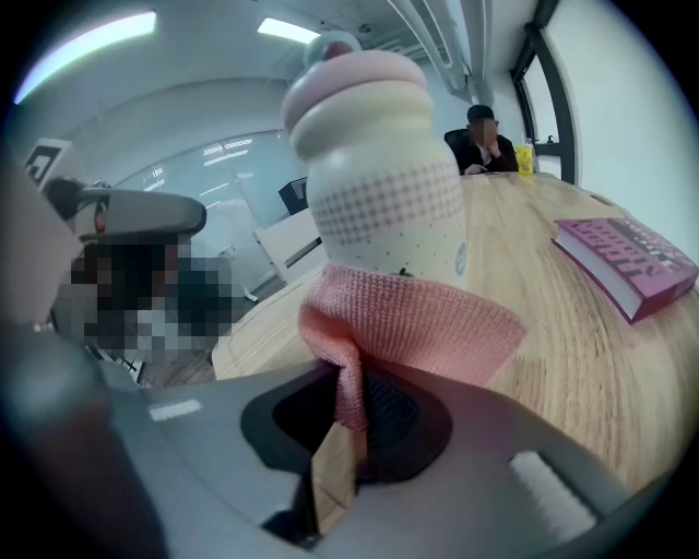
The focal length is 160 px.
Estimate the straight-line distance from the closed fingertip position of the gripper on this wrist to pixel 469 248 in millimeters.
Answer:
225

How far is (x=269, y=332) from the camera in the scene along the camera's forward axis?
7.95 inches

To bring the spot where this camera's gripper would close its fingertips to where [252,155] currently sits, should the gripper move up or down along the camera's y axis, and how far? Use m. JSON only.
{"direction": "up", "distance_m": 2.103}

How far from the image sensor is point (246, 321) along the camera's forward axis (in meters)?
0.248

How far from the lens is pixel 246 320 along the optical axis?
25.1cm

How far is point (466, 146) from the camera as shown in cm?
82.1

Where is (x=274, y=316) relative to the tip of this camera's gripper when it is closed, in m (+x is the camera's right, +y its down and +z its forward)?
(-0.113, 0.008, 0.127)

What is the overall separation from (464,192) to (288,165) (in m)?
3.332

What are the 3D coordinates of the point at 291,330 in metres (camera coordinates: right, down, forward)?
(-0.077, 0.068, 0.192)

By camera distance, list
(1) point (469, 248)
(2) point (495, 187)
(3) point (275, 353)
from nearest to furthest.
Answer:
(3) point (275, 353) → (1) point (469, 248) → (2) point (495, 187)

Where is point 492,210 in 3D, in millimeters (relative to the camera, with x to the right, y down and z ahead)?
(315, -150, 291)

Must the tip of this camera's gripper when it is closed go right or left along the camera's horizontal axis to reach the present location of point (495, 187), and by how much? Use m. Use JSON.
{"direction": "right", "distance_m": 0.534}

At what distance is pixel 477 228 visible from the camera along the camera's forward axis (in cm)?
24.6

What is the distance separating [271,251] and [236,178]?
108.32 inches

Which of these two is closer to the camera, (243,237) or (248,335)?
(248,335)

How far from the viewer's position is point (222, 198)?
1943 mm

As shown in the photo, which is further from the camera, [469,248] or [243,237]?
[243,237]

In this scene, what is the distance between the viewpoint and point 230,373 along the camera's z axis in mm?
153

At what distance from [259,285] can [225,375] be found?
2.760 m

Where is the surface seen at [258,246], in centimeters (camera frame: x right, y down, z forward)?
(-156.9, -49.5, 247.5)

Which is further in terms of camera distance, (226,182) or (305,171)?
(305,171)

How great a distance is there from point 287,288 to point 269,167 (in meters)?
3.203

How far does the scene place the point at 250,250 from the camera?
237.5cm

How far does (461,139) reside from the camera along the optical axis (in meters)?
0.827

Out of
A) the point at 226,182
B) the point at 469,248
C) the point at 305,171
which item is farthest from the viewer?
the point at 305,171

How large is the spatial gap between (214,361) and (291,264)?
1.050 feet

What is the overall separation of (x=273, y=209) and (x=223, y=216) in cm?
86.3
